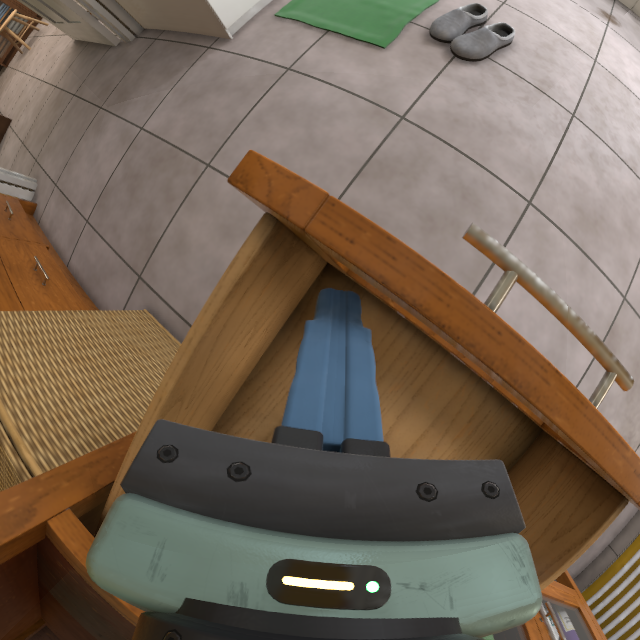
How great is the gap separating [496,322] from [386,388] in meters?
0.204

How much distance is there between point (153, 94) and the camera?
2.818 feet

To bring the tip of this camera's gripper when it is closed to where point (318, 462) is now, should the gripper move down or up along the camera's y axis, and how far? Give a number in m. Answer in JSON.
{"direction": "down", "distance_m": 0.037}

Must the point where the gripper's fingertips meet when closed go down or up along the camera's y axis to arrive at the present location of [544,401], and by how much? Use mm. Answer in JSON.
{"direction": "down", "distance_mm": 44}

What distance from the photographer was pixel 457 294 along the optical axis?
0.385ft

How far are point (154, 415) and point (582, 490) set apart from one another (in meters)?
0.332

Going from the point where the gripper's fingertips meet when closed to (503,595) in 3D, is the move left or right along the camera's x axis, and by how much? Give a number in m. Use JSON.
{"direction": "right", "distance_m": 0.021}

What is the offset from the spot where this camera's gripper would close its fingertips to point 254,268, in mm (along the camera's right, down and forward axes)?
(-47, -21, 9)

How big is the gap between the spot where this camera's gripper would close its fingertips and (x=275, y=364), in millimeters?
179

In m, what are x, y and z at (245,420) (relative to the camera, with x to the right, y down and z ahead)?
(-0.084, 0.114, 0.338)

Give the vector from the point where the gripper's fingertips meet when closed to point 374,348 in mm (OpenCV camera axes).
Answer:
(44, 37, 140)

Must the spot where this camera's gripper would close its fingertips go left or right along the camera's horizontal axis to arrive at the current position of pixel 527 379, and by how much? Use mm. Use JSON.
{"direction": "right", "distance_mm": 78}

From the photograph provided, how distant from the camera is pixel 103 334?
0.604 metres

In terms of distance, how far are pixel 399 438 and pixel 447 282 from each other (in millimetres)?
235

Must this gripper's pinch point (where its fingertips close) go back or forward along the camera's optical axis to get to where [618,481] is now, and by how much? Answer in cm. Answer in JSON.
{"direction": "back", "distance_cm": 6.9}

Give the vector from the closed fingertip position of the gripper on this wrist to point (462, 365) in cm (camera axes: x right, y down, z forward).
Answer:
(13.3, 5.4, 12.3)

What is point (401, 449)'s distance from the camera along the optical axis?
0.305 m

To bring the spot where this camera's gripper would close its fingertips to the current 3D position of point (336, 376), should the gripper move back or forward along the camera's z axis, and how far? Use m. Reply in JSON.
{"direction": "back", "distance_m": 0.067}

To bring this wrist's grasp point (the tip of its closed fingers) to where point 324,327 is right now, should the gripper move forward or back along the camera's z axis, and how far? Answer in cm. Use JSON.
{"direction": "back", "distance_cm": 4.2}

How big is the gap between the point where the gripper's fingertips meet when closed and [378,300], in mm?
147
